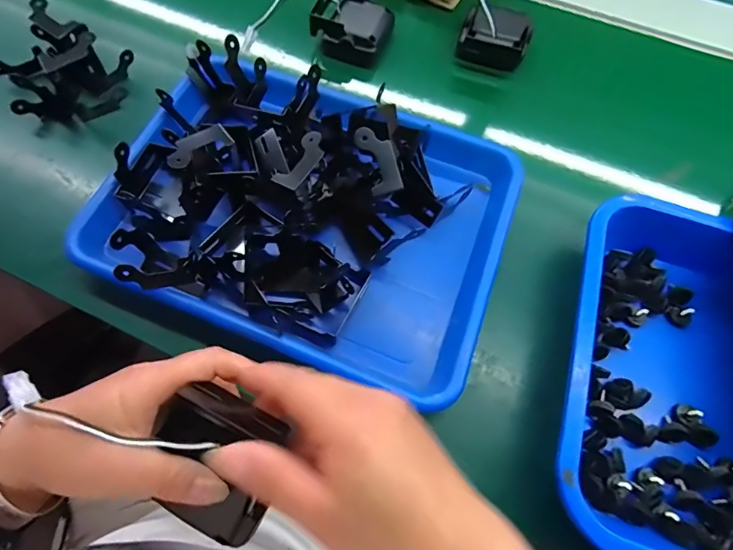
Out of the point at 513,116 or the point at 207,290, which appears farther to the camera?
the point at 513,116

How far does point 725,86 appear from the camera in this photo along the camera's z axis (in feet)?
2.831

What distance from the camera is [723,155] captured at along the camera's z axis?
2.927ft

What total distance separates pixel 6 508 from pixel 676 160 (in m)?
1.159

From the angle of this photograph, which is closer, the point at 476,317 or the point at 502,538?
the point at 502,538

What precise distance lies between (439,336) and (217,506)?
0.662ft

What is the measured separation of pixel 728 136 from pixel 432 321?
870mm

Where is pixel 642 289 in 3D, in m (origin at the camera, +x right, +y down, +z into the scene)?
(0.221, 0.012, 0.371)

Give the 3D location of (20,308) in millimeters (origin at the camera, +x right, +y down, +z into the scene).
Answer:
(-450, 44, 519)

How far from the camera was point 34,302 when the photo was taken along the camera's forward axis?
519 mm

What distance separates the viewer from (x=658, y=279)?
379mm

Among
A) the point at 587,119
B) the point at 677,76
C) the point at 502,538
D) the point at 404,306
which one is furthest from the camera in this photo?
the point at 587,119

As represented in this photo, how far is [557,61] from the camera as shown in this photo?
0.977 m

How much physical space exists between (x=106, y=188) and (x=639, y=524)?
46.9cm

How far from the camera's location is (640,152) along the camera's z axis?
3.214 ft

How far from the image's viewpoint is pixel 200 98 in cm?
40.9

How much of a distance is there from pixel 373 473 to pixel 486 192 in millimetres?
300

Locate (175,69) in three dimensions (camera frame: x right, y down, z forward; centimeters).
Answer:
(-21.6, -23.1, 46.5)

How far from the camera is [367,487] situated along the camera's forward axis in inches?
6.78

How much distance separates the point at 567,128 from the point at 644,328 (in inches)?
31.03

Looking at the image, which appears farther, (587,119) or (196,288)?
(587,119)

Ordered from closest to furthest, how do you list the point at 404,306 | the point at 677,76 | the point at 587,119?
the point at 404,306
the point at 677,76
the point at 587,119

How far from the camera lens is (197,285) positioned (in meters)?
0.328
